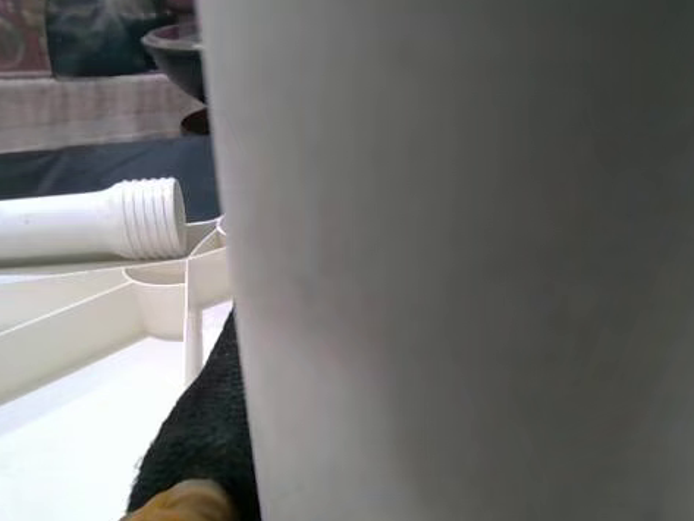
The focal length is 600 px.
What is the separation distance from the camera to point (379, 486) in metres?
0.062

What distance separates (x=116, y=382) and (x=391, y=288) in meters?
0.259

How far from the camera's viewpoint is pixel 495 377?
0.054 metres

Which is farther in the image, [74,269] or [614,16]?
[74,269]

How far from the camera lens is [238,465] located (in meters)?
0.071

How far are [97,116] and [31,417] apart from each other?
93.6 centimetres

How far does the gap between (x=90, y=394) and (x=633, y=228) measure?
0.273m

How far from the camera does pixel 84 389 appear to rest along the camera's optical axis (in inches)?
10.89

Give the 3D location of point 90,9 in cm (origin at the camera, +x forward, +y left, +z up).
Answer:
(103.4, 43.9, 43.1)

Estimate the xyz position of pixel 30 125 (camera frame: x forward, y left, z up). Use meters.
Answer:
(1.071, 0.560, 0.239)

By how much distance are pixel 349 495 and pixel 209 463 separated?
0.018 meters

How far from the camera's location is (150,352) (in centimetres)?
30.1

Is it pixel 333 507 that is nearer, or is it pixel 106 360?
pixel 333 507

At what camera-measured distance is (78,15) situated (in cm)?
103.2

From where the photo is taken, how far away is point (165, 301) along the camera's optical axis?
0.304 metres

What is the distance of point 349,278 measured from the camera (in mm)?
54

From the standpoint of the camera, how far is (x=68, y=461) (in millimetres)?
241

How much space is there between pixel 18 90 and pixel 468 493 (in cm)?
118.8

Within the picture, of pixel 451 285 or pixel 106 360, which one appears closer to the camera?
pixel 451 285

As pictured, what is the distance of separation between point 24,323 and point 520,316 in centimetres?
28.5

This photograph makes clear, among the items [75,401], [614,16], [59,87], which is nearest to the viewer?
[614,16]

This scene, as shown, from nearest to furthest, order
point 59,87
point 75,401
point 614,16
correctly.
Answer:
1. point 614,16
2. point 75,401
3. point 59,87

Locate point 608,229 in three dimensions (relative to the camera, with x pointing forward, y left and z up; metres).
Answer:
(0.048, -0.022, 0.003)
